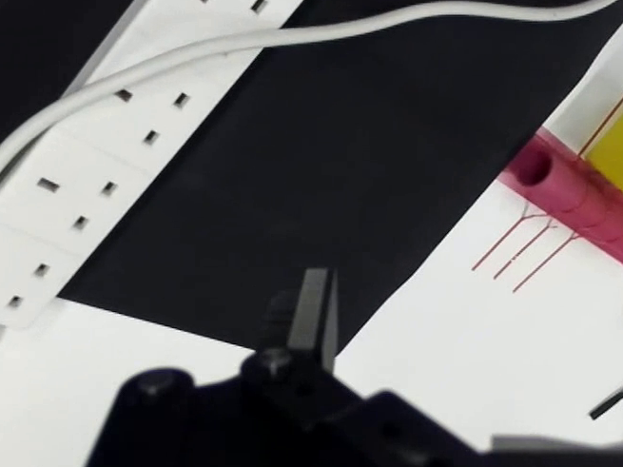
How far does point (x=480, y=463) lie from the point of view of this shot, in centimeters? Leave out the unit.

8.3

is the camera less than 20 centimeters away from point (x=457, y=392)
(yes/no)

no

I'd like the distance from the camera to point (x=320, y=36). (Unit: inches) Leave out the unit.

11.7

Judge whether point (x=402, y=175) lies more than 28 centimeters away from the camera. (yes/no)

yes

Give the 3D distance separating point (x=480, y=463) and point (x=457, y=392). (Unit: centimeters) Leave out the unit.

48.6

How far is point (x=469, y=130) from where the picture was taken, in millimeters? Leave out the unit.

377

